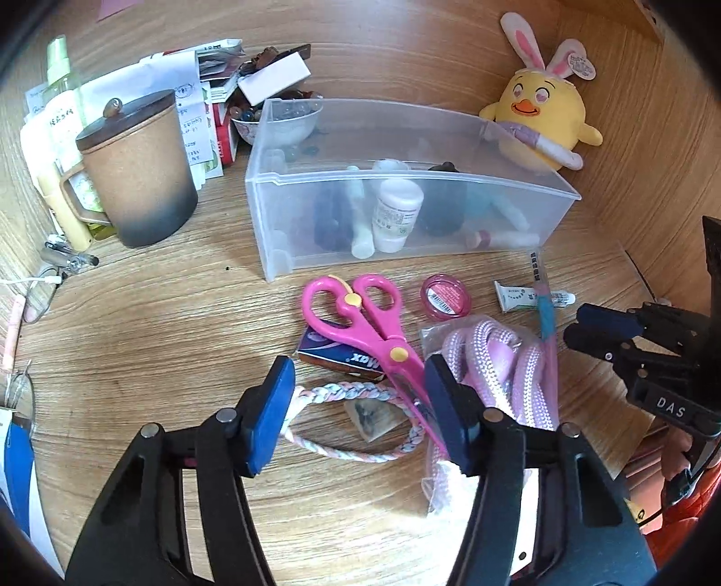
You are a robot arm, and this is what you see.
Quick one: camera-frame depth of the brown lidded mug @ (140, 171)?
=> Roughly 13.5 centimetres.
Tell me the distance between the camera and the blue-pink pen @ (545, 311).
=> Roughly 16.0 centimetres.
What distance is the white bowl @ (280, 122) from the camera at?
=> Roughly 23.0 centimetres.
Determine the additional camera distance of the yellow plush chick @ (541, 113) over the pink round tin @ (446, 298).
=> Roughly 9.2 centimetres.
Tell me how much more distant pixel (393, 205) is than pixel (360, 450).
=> Roughly 3.2 centimetres.
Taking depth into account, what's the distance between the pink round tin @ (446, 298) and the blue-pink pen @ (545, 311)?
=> Roughly 7.4 centimetres.
